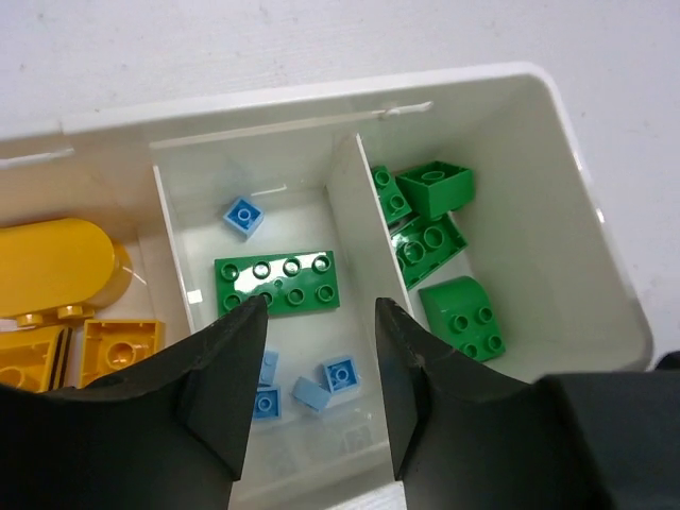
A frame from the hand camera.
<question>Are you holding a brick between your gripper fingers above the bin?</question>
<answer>No, the gripper is empty</answer>
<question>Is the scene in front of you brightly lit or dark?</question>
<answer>Brightly lit</answer>
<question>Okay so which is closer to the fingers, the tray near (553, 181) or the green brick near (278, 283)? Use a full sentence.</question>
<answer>Given the tray near (553, 181) and the green brick near (278, 283), the closer one to the gripper is the green brick.</answer>
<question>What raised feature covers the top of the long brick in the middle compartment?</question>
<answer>Round studs in two rows</answer>
